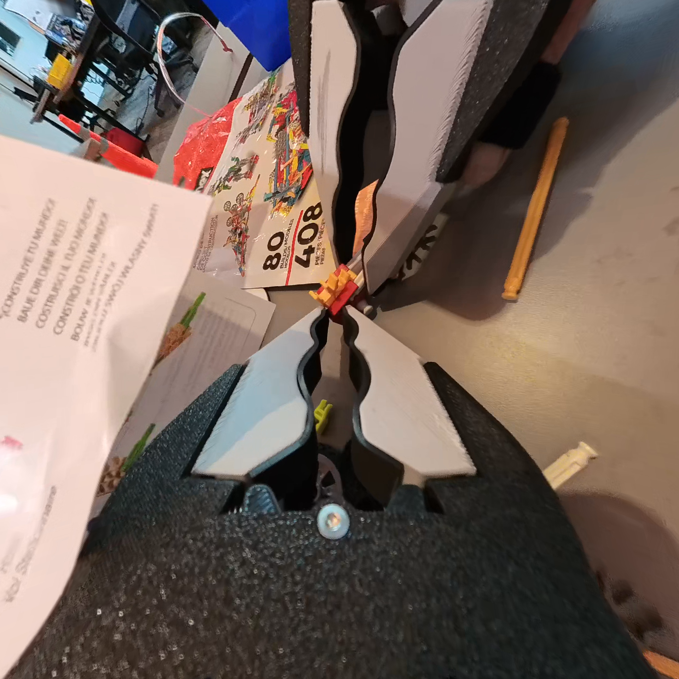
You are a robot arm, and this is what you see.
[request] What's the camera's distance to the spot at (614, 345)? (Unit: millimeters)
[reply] 105mm
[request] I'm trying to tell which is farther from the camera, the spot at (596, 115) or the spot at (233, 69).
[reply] The spot at (233, 69)
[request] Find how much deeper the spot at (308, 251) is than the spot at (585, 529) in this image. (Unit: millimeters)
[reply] 99mm
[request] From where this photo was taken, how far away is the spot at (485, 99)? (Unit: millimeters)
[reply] 79mm
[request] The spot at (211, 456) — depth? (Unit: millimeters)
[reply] 67mm
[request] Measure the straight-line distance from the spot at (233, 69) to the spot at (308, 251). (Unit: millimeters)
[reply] 372mm
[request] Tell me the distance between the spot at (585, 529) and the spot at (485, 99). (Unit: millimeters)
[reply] 140mm
